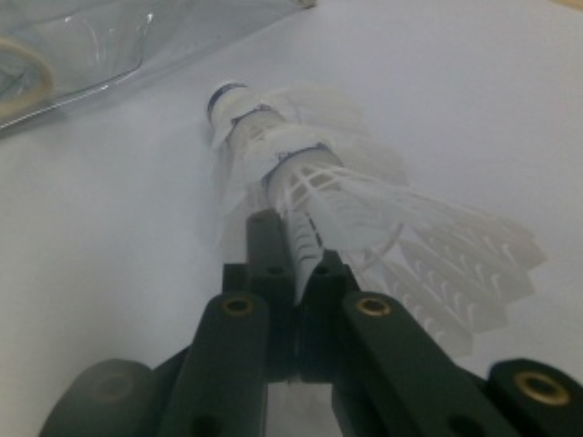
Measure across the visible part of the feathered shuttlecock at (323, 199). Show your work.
Physical size ≈ 13.6 cm
Edge pixels: (210, 117), (499, 327)
Size in the image = sqrt((499 - 210)^2 + (327 - 117)^2) = 357 px
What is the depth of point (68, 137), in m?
0.206
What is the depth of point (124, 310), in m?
0.145
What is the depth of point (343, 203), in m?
0.105
